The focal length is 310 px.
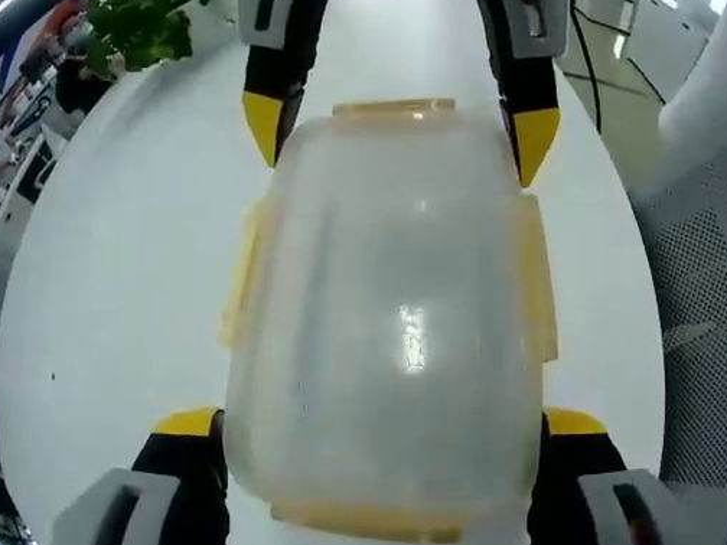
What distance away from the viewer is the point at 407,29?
30.6 centimetres

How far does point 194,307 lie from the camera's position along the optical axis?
20.9 cm

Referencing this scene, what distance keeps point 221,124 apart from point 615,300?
0.406 meters

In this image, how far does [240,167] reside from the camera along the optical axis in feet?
0.834

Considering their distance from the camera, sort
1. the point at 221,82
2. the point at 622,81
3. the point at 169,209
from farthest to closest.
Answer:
the point at 622,81
the point at 221,82
the point at 169,209

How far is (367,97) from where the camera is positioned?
0.255 metres

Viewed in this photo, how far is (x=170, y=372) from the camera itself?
194mm

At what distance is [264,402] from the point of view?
117mm

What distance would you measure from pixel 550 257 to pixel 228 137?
0.315 meters

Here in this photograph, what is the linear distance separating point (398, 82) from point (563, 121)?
160 mm

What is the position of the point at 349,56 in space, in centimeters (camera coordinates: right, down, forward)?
(-2.3, -25.4, 29.7)

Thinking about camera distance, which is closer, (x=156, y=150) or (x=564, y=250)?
(x=564, y=250)

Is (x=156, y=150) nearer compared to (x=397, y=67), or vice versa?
(x=397, y=67)

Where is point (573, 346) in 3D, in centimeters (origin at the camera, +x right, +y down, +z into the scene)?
(12.0, 4.4, 14.2)

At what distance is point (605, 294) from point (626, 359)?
0.045m

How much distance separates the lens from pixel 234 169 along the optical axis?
25.5 centimetres

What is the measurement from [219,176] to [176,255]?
0.274 ft

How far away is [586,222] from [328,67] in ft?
1.022

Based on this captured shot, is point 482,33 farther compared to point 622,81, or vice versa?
point 622,81

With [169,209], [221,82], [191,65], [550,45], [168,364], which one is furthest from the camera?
[191,65]

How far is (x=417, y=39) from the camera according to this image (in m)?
0.290

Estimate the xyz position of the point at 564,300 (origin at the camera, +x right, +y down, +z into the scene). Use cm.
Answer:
(11.9, 1.7, 15.3)

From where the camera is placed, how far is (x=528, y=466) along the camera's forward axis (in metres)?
0.084
